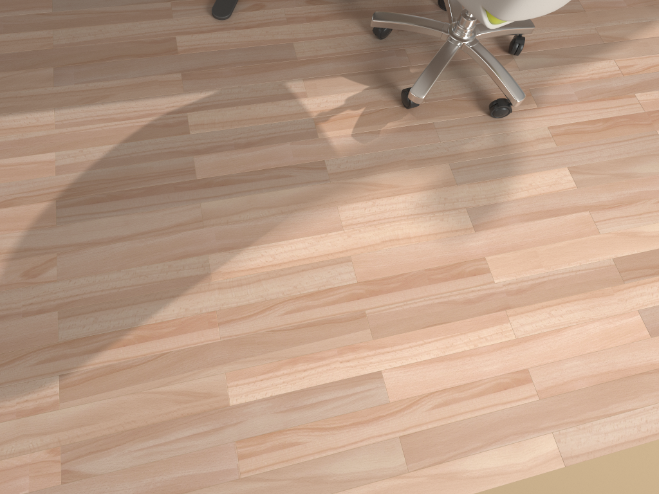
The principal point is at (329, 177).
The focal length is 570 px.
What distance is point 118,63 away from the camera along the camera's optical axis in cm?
196

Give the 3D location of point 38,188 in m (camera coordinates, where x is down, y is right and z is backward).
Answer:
(0.03, -0.88, -1.71)

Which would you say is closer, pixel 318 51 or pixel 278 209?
pixel 278 209

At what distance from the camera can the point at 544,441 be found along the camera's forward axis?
4.99 ft

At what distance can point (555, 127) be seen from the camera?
2.05 m

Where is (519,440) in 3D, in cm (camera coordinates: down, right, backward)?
(71, 51, -151)

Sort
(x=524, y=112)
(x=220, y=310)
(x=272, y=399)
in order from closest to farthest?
(x=272, y=399)
(x=220, y=310)
(x=524, y=112)

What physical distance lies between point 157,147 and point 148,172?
0.09 metres

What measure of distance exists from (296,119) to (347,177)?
274 mm

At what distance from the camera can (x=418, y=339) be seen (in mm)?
1614

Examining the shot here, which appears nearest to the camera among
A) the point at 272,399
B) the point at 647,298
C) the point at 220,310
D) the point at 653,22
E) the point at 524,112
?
the point at 272,399

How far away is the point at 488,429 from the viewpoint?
1.52 meters

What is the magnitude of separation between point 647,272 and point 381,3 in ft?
4.44

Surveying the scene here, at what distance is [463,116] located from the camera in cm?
202

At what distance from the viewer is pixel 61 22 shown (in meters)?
2.02

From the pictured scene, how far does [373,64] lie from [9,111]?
1.24 m

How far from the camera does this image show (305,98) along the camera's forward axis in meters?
1.98

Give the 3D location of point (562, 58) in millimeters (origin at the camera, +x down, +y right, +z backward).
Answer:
(-465, 910, -2215)

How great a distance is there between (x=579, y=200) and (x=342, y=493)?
1186 millimetres

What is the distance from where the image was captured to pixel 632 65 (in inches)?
88.2

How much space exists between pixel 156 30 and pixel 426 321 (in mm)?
1377

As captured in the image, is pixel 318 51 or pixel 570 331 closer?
pixel 570 331

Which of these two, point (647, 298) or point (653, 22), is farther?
point (653, 22)
